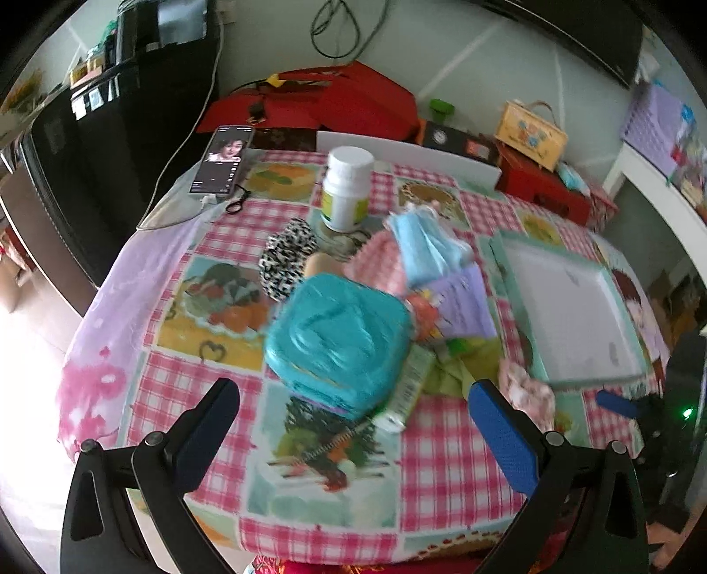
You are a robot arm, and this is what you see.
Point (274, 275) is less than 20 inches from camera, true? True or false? True
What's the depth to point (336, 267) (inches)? 10.5
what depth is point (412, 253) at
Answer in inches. 10.3
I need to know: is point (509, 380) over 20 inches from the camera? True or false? False
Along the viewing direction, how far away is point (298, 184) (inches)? 15.5
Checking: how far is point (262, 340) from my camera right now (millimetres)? 244
